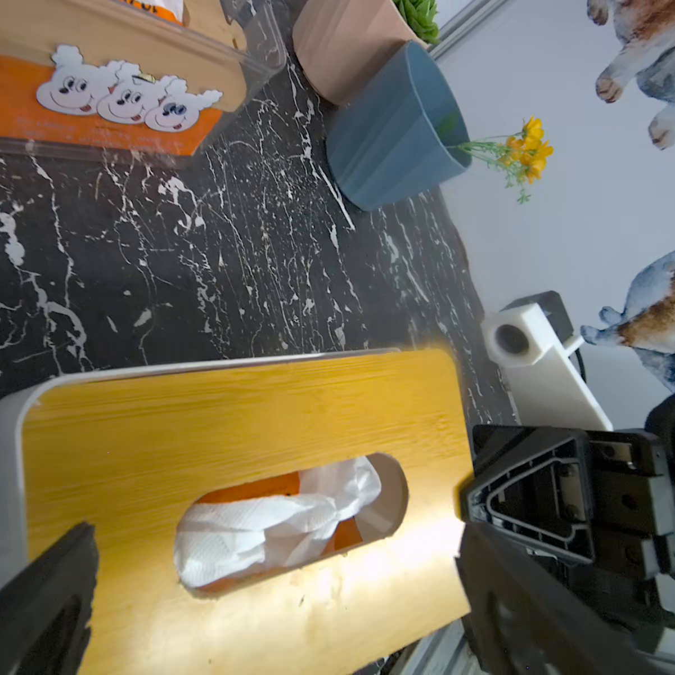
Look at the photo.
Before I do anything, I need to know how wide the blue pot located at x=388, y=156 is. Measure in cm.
Something like 16.1 centimetres.
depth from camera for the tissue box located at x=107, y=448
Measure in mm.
About 124 millimetres.
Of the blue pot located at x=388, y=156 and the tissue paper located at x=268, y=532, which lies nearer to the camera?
Looks like the tissue paper.
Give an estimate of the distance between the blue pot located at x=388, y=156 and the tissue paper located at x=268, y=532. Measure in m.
About 0.353 metres, straight-line.
